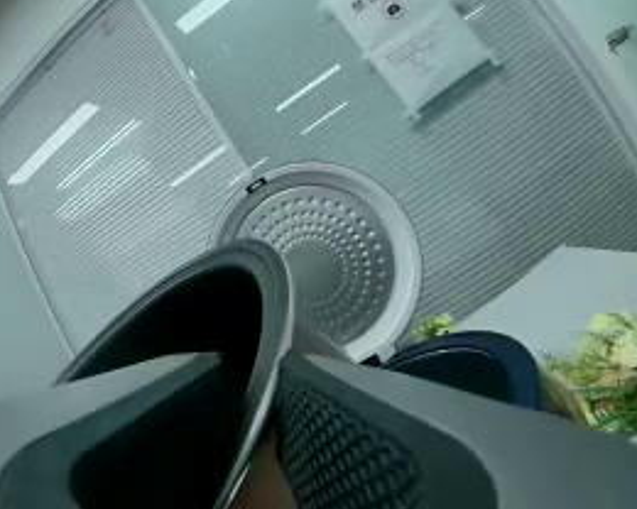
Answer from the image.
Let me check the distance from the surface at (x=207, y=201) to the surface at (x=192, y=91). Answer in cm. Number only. 39.4
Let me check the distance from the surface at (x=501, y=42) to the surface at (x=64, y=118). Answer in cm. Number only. 165.5
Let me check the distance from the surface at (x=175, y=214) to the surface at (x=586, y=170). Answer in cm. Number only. 135.9
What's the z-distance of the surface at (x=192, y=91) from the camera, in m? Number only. 1.127
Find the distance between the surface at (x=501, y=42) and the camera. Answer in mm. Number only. 994
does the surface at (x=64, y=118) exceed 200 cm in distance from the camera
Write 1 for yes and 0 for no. 0
